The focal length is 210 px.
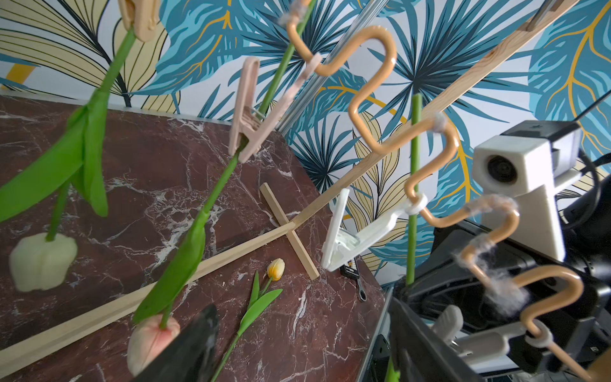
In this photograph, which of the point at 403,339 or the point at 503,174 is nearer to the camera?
the point at 403,339

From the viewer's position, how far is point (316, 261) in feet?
1.956

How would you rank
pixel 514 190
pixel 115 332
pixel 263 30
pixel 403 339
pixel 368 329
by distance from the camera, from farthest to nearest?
pixel 368 329 > pixel 263 30 > pixel 115 332 > pixel 514 190 > pixel 403 339

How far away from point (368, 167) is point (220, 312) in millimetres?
367

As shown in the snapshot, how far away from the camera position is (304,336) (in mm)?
442

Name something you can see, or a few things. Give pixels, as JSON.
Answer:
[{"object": "cream tulip", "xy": [40, 261]}]

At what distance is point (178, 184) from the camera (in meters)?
0.441

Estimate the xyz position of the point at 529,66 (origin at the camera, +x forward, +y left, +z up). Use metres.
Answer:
(0.522, -0.549, 0.283)

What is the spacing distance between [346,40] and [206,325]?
84.9cm

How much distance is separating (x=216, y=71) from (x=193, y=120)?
0.134 metres

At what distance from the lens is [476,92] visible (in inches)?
22.92

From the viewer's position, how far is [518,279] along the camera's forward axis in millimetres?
139

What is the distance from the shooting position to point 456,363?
62 millimetres

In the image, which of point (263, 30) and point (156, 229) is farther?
point (263, 30)

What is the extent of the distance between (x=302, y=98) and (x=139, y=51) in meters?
0.538

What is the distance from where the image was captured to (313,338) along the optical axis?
45.4 cm

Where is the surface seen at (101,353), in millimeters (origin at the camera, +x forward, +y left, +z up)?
(250, 239, -180)

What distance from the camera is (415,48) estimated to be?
64.5 centimetres
